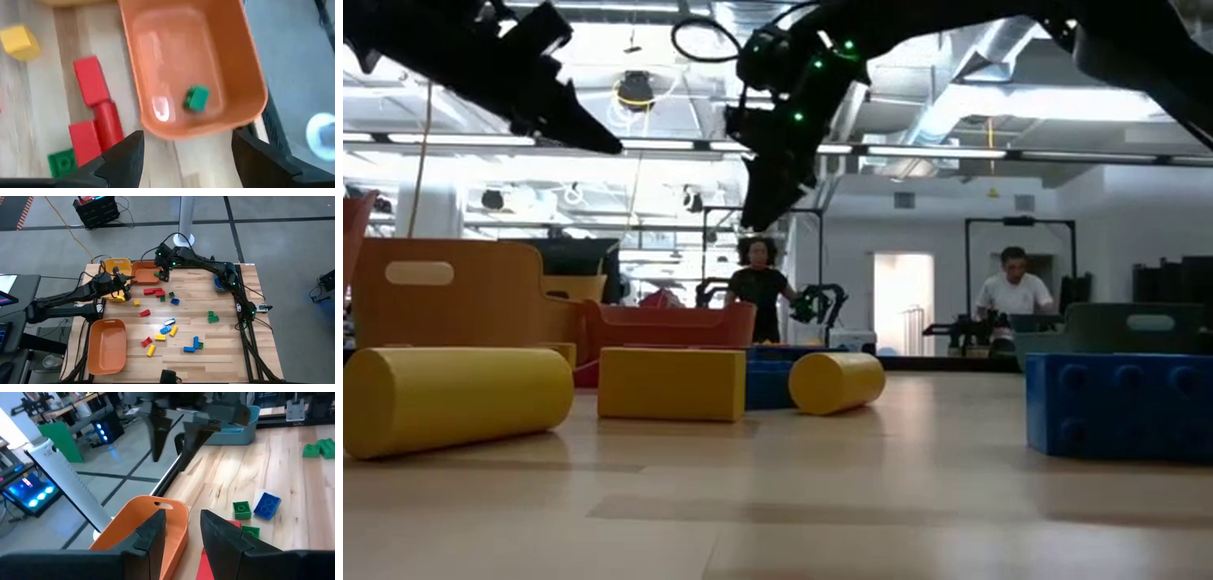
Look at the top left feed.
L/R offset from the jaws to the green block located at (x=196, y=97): Right 26 mm
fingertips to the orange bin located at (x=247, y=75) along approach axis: 145 mm
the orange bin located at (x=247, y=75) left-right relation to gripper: Right
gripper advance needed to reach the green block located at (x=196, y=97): 147 mm
